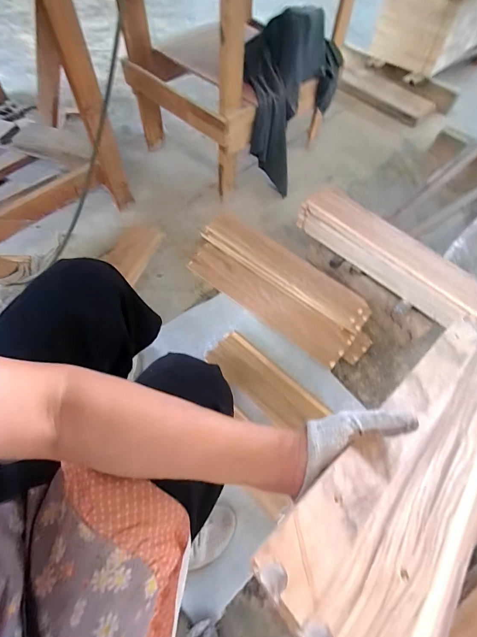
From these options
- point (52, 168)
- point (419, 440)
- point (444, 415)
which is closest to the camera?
point (419, 440)

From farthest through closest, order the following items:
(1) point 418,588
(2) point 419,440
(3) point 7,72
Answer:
(3) point 7,72 → (2) point 419,440 → (1) point 418,588

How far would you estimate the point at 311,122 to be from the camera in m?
1.311

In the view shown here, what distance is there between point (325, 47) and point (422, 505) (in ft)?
4.339

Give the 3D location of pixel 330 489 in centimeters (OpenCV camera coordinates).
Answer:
(7.4, 13.7, 24.9)

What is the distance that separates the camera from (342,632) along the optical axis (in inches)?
7.38

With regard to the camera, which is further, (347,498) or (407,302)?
(407,302)

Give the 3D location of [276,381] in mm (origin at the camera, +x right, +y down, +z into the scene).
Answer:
(102, 167, 830)

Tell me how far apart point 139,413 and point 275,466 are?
0.133 m

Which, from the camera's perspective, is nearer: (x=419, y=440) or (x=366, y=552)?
(x=366, y=552)

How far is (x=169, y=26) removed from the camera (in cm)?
205.0

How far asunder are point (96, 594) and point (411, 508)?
0.285m

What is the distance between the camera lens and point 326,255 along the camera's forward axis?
1.005m

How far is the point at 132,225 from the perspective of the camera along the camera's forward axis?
111.5cm

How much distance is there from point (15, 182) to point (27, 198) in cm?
31.1

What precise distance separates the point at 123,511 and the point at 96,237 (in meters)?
0.985

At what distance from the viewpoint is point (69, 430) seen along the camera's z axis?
0.261 metres

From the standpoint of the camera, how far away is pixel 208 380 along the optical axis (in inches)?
15.67

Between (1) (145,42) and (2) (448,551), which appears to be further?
(1) (145,42)

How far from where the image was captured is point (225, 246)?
0.996m

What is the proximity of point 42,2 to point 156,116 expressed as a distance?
45.9 centimetres

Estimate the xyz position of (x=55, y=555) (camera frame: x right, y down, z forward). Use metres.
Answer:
(-0.165, 0.214, 0.284)

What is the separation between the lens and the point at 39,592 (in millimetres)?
273
